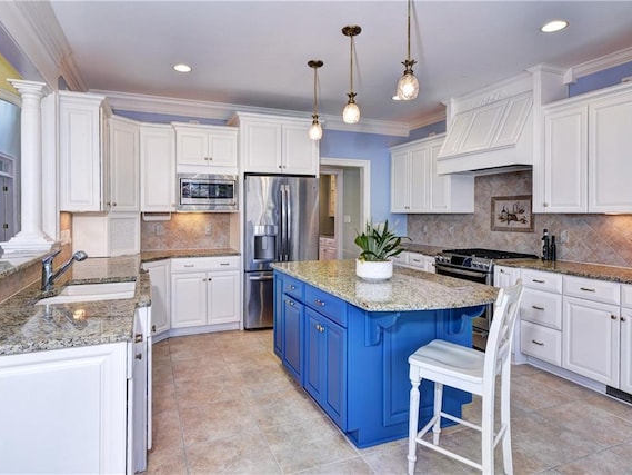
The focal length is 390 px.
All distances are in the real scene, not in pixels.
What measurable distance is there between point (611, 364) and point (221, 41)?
148 inches

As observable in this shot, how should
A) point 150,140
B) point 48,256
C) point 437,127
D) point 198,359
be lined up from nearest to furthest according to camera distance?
point 48,256
point 198,359
point 150,140
point 437,127

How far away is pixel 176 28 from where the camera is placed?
2.81m

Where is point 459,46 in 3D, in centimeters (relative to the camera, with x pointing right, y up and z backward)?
(115, 153, -316)

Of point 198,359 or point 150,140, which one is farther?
point 150,140

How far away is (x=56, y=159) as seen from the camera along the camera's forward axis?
300 cm

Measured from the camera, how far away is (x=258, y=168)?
4468 mm

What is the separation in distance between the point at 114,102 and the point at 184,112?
30.2 inches

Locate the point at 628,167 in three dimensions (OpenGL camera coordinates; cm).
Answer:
(234, 53, -300)

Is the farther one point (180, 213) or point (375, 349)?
point (180, 213)

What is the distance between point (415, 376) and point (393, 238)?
905mm

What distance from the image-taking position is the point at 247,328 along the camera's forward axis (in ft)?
14.6

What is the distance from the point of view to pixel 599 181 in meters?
3.18

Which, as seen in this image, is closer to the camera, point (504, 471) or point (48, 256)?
point (504, 471)

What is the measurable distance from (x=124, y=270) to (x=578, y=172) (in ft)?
12.5

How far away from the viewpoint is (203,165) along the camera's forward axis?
4358 mm

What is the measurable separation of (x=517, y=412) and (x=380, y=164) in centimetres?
378

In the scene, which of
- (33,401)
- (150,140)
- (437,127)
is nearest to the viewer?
(33,401)

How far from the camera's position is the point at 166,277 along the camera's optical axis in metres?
4.09

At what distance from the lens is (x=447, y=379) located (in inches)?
73.7

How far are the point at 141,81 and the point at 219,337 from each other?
278cm

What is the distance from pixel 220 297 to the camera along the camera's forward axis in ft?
14.4

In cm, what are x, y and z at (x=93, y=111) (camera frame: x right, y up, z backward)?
(-188, 106, -323)
